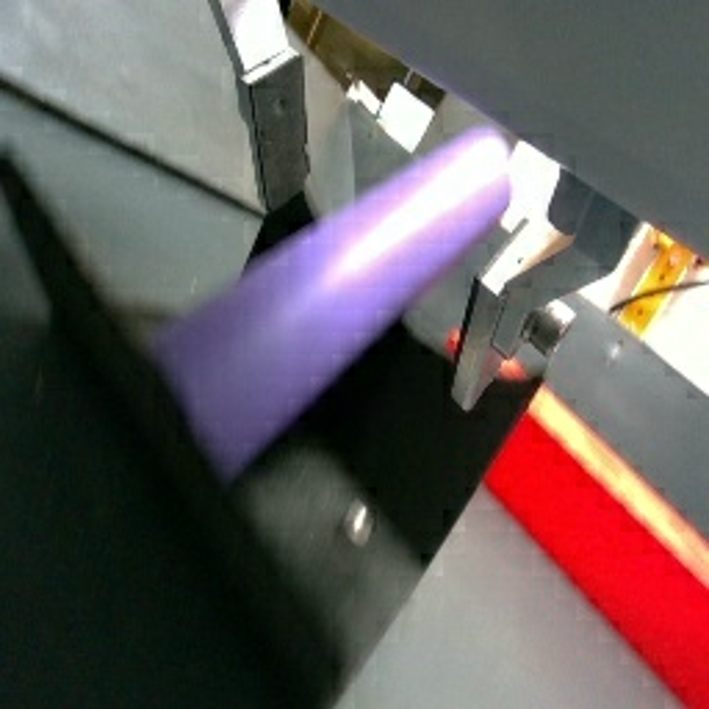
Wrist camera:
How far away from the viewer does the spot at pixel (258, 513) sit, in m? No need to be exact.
Close to 0.12 metres.

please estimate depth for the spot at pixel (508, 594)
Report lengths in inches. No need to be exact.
I'd say 8 inches.

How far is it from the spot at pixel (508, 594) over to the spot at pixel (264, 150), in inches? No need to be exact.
Just about 7 inches.

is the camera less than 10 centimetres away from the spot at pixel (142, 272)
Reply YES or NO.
NO

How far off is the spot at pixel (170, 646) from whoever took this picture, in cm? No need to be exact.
It's 9 centimetres away.

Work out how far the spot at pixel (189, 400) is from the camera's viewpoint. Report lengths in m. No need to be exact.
I'd estimate 0.09 metres.

